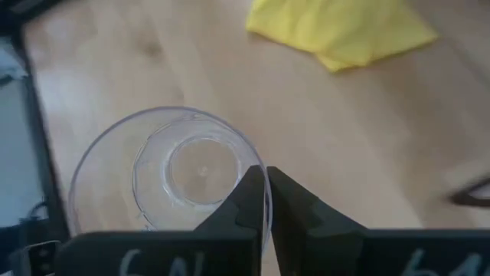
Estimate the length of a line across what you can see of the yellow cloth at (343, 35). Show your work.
Physical size: about 21.3 cm
Edges: (264, 35), (436, 35)
Size in the image = 436 - 264 = 172 px
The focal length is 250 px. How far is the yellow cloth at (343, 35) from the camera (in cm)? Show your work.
Depth = focal length * physical size / size in the image = 250 * 21.3 / 172 = 31.0 cm
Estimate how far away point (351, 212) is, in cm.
28.8
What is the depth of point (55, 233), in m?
0.35
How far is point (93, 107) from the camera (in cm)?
39.4
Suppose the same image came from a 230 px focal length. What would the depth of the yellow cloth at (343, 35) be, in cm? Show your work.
Depth = focal length * physical size / size in the image = 230 * 21.3 / 172 = 28.5 cm
